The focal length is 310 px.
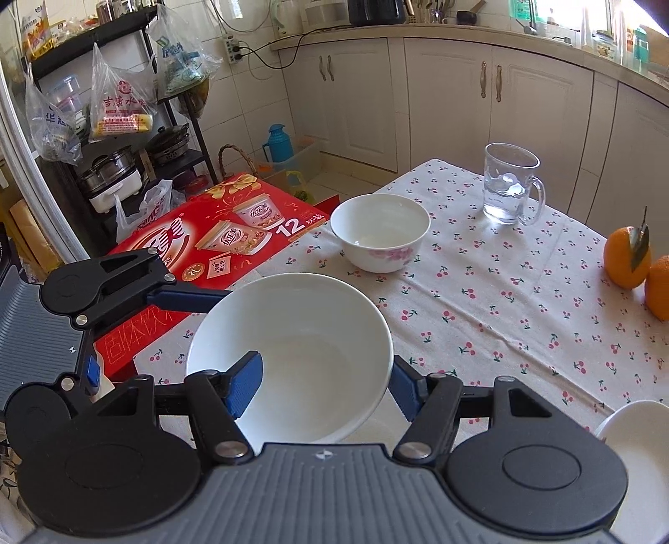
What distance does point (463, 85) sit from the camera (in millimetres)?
893

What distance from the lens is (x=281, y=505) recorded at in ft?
0.13

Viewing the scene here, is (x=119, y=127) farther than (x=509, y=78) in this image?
Yes

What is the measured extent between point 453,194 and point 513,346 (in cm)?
27.8

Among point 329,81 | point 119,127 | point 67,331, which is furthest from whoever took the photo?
point 329,81

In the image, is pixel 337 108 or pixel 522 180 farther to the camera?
pixel 337 108

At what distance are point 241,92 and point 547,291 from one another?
1.73m

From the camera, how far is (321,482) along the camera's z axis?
0.149ft

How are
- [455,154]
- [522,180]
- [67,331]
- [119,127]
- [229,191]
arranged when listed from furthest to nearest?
[455,154] > [119,127] > [229,191] > [522,180] > [67,331]

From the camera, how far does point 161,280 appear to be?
0.555 ft

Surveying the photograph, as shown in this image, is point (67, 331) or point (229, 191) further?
point (229, 191)

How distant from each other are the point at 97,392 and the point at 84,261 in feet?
0.28

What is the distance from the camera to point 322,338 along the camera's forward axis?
0.561 feet

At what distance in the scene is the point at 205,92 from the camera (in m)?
1.01

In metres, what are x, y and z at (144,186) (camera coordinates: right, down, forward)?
(-0.715, -0.404, 1.046)

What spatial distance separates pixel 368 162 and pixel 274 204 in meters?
1.17

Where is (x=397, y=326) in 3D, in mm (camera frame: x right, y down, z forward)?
(71, 38, 299)

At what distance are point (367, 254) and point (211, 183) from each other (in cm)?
125.7

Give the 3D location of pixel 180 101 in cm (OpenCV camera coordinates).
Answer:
(-61.3, -79.4, 105.9)

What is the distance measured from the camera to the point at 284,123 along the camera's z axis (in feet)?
5.65

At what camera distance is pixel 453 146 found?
110.9 centimetres

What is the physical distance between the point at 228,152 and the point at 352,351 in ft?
5.48

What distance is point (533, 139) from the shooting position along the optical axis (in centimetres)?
81.9
